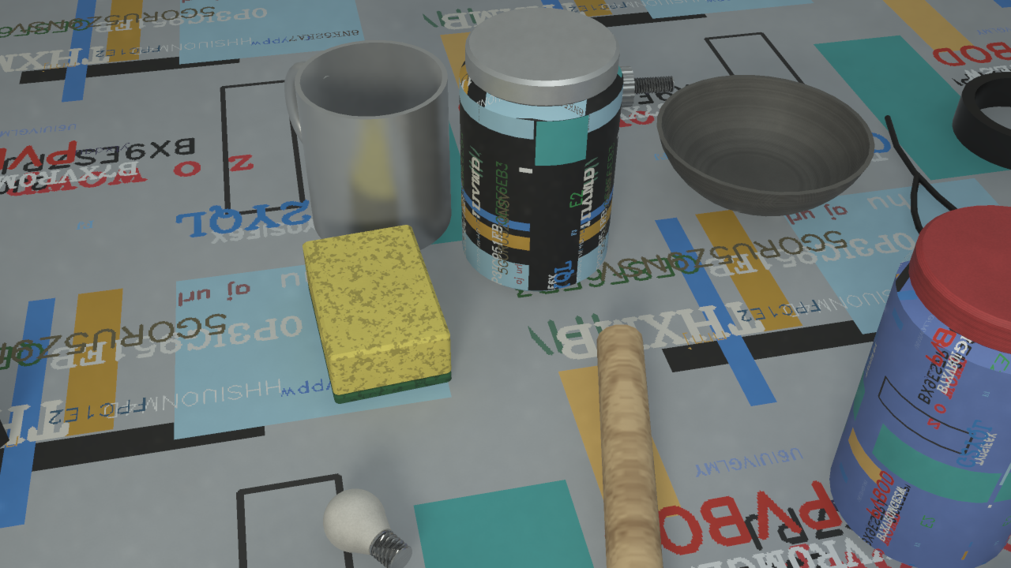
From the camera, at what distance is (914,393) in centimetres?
43.1

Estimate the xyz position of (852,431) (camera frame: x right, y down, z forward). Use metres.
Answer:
(0.156, 0.066, 0.483)

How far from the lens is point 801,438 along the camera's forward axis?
54.6cm

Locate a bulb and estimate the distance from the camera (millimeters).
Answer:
[364,528], 474 millimeters

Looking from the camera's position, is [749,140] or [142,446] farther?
[749,140]

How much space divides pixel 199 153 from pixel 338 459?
290 millimetres

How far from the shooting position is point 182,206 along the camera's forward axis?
683 mm

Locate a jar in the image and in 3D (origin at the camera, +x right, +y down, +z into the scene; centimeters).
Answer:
(539, 146), at (1.7, -7.1, 55.2)

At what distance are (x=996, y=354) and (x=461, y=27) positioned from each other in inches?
22.10

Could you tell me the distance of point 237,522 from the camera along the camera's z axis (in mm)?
504

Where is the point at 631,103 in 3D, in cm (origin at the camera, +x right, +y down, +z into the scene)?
(9.0, -12.9, 76.7)

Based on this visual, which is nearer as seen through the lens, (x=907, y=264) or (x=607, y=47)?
(x=907, y=264)

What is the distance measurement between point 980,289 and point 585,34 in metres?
0.252

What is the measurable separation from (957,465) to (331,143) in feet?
1.172

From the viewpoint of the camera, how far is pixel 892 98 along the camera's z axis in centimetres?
79.0

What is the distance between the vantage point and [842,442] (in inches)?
19.70

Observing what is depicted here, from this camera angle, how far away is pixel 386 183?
2.005 feet

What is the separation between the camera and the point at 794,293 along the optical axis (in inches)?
24.73

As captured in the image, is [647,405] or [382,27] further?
[382,27]
